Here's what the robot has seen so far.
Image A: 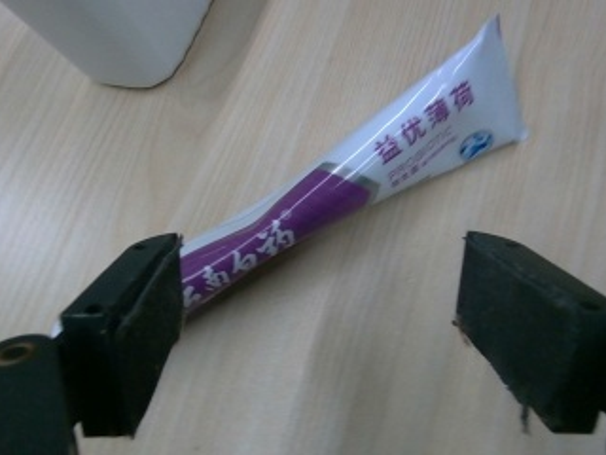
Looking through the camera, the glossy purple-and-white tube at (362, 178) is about 0.139 m away.
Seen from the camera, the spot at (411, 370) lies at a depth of 0.143 m.
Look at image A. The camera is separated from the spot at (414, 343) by 0.146 m.
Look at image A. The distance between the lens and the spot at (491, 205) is 0.154 m.
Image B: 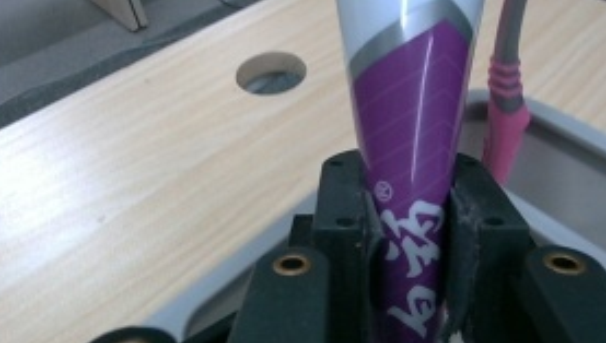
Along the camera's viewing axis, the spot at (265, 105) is 0.313 m out.
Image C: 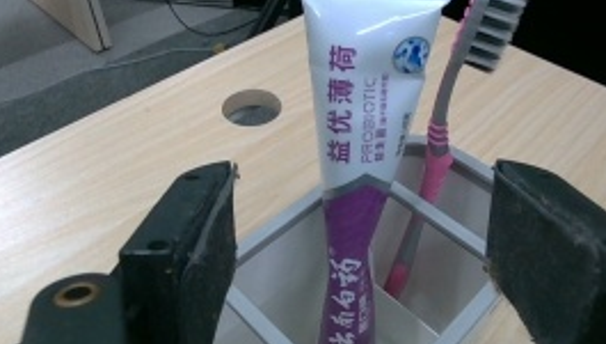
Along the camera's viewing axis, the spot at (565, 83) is 0.439 m out.
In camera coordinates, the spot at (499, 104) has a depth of 0.418 m.
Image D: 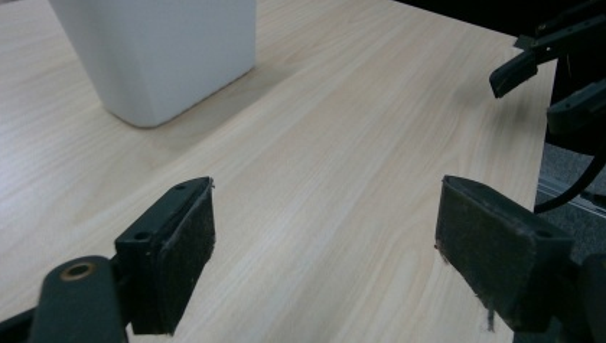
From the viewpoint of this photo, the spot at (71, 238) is 0.183 m away.
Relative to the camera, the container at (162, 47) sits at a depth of 0.214 m.
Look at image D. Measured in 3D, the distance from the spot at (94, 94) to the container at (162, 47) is 0.109 m.
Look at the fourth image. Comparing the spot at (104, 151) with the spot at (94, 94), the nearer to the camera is the spot at (104, 151).
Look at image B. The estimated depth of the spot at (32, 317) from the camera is 0.230 m.
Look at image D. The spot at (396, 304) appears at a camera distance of 0.175 m.
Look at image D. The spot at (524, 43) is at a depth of 0.423 m.
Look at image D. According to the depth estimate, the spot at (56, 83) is 0.281 m from the camera.
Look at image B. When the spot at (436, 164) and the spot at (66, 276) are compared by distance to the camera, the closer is the spot at (436, 164).
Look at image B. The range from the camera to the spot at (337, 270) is 0.077 m.
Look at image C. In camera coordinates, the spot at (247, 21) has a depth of 1.759 m.
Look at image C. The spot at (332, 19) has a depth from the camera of 0.142 m.
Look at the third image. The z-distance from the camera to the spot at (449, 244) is 0.194 m.
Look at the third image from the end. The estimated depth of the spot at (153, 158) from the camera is 0.291 m.
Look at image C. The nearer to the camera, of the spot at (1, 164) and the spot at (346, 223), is the spot at (346, 223).
